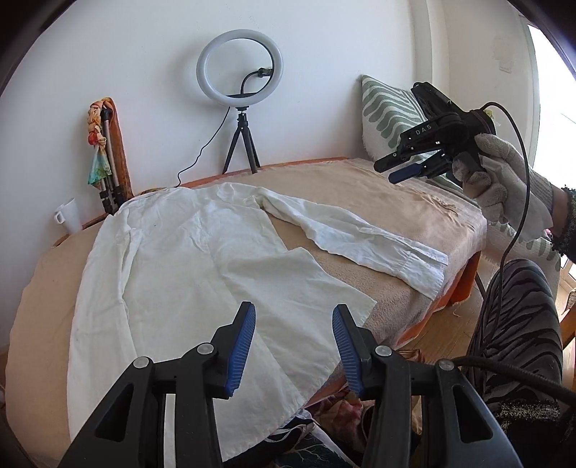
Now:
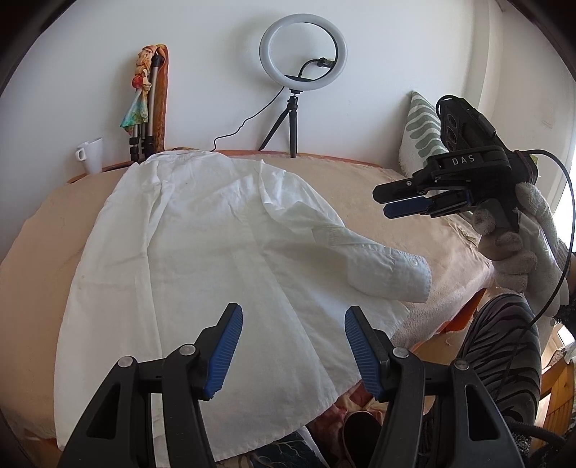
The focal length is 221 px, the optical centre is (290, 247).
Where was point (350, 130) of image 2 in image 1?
[307, 130]
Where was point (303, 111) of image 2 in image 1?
[254, 125]
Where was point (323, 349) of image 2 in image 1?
[284, 357]
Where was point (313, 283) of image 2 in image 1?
[270, 295]
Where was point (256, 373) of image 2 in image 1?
hidden
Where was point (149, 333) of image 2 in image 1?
hidden
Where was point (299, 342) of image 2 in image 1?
[259, 354]
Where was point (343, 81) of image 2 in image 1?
[287, 85]
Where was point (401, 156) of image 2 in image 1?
[365, 141]
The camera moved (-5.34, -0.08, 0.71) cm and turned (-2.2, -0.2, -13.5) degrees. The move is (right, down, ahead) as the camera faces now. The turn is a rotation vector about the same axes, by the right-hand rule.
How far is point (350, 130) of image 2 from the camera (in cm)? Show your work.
In image 1: (307, 130)
Lens distortion: too large to triangulate
Estimated depth ≈ 71.5 cm
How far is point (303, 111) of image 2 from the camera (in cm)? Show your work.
In image 1: (254, 125)
Lens distortion: too large to triangulate
Estimated depth ≈ 61.0 cm
